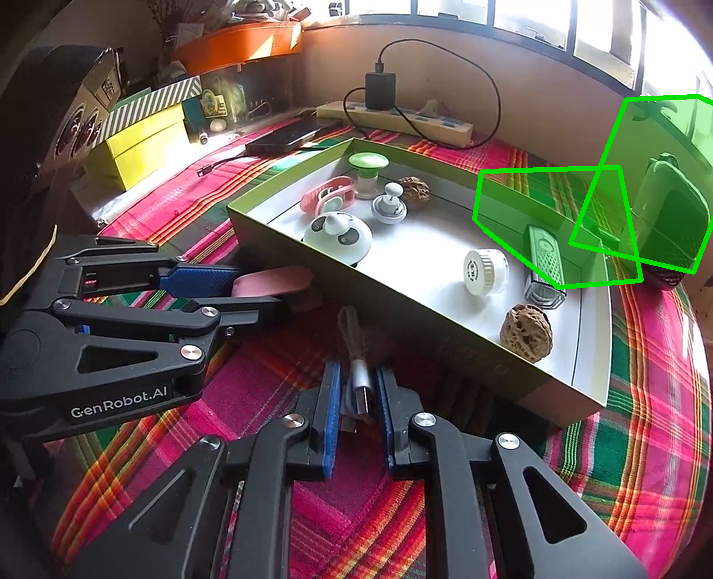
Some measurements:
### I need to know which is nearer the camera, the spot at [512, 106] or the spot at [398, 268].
the spot at [398, 268]

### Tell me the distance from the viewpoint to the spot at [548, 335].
11.1 centimetres

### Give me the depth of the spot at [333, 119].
37.3 centimetres

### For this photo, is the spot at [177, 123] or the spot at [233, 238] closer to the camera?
the spot at [233, 238]

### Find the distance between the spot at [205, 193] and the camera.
24.6 centimetres

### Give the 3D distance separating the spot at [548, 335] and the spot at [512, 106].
43.3 centimetres

